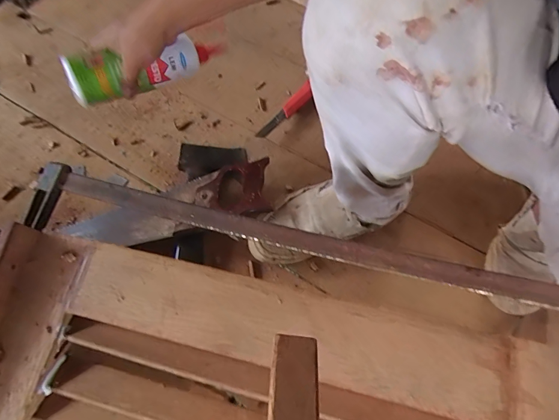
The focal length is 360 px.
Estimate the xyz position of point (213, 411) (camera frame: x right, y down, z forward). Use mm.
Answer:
(-57, 174, 311)

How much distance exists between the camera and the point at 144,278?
0.338 meters

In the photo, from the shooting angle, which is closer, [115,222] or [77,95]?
[77,95]

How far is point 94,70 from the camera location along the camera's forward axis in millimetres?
489

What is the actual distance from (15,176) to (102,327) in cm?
46.1

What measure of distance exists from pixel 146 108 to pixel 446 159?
54.7cm

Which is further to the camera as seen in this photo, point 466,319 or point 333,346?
point 466,319

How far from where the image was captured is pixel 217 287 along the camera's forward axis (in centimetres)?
32.5

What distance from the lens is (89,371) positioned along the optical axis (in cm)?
33.3

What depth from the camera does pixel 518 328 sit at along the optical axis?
53.1 centimetres

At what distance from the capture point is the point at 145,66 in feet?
1.651

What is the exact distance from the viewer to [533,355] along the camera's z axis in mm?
283

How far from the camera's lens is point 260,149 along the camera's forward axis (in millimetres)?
662

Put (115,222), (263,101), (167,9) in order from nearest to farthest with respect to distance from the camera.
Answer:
(167,9) → (115,222) → (263,101)

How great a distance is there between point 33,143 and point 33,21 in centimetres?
39.9

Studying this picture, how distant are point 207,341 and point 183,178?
0.380m

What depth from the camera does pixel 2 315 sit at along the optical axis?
1.105 ft

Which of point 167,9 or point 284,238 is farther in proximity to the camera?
point 167,9

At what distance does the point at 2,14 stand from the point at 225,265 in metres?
0.828

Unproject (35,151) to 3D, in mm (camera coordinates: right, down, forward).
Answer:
(-444, -105, 653)

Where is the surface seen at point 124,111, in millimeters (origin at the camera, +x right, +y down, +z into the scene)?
(-293, -186, 680)

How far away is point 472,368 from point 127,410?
291mm

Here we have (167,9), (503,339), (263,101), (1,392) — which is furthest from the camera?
(263,101)
